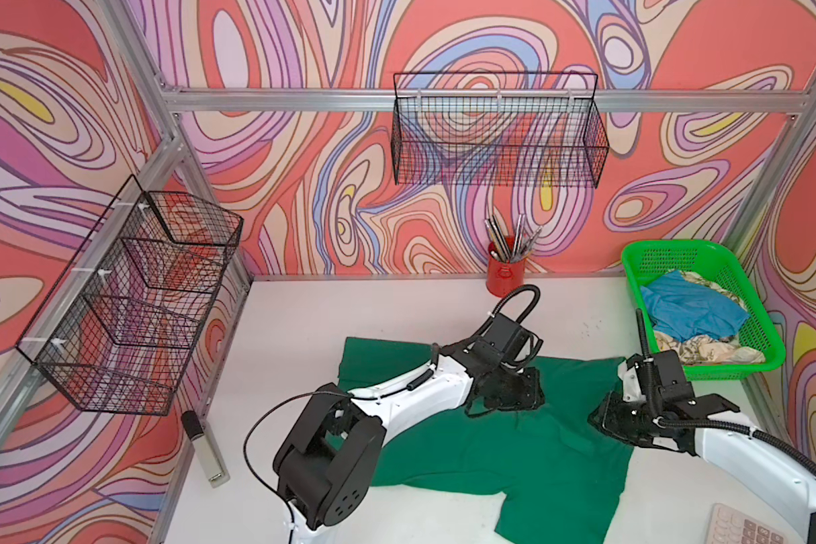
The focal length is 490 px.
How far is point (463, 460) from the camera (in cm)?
92.8
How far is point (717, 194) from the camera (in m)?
1.117
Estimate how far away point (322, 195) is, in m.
1.109
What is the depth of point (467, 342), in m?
0.770
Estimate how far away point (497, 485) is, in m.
0.894
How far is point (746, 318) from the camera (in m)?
1.071
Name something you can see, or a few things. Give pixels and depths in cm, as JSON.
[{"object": "teal blue t shirt", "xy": [679, 307], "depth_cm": 111.0}, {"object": "metal utensils in cup", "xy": [508, 248], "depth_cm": 117.6}]
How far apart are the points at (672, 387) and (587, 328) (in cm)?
45.1
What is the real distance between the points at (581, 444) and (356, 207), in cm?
71.2
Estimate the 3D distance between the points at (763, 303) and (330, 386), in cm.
97.8
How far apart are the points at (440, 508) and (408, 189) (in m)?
0.675
